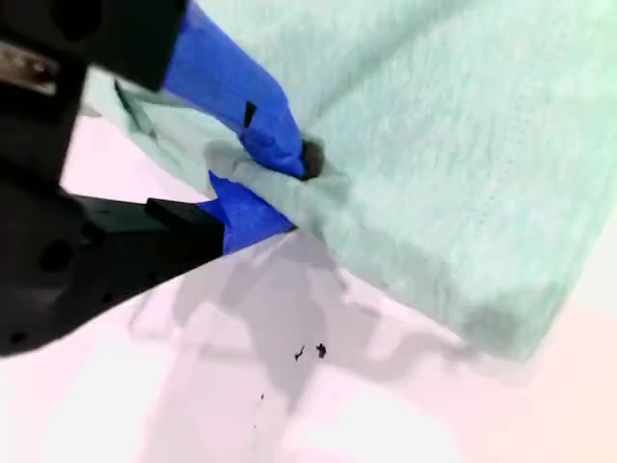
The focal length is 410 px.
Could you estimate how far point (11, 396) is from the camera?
147mm

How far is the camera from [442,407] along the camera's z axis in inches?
3.14

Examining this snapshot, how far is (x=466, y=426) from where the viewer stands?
77mm

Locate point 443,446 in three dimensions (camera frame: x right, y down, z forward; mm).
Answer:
(21, 45, 78)

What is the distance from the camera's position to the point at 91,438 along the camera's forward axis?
0.404 ft

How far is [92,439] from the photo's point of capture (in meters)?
0.123

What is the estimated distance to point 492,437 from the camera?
0.247 feet

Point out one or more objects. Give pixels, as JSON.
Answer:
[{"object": "tshirt", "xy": [453, 145]}]

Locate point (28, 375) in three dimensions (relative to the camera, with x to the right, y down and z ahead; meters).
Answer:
(-0.102, 0.057, 0.145)

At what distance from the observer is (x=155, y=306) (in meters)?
0.123

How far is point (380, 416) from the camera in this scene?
0.279 ft
